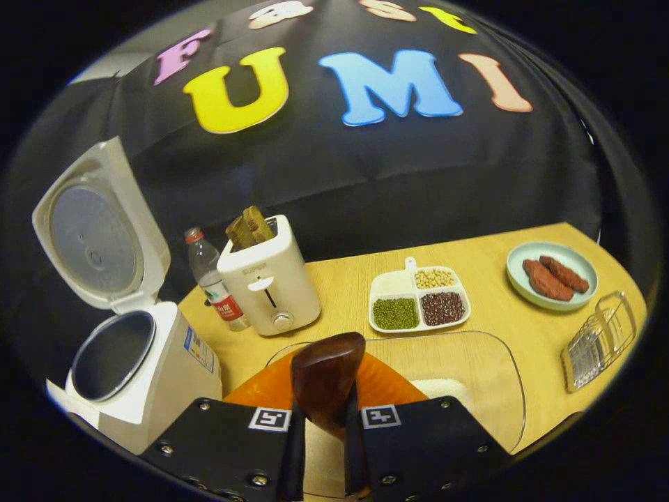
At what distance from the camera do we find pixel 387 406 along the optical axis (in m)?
0.07

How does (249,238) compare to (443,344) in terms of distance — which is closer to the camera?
(443,344)

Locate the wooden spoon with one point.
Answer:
[326, 373]

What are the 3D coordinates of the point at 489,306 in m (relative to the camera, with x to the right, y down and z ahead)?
(0.246, 0.097, 0.283)

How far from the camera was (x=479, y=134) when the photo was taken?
0.43 meters

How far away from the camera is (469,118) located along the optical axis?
16.55 inches

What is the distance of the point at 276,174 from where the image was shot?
549 mm

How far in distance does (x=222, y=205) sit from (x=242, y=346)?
0.46 metres

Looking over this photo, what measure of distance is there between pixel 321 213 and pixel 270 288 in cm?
34.4

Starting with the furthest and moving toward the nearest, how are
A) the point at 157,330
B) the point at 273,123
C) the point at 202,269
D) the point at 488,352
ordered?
1. the point at 273,123
2. the point at 202,269
3. the point at 488,352
4. the point at 157,330

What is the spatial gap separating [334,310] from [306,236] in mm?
304

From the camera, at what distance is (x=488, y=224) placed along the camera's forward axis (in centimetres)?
53.3

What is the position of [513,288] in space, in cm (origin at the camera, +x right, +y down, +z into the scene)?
(31.3, 7.2, 29.5)

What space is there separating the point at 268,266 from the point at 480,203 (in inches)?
22.35

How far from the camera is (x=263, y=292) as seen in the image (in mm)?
294

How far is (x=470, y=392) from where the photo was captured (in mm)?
169

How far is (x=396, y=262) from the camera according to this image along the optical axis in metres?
0.48

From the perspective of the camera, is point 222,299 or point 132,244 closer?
point 132,244
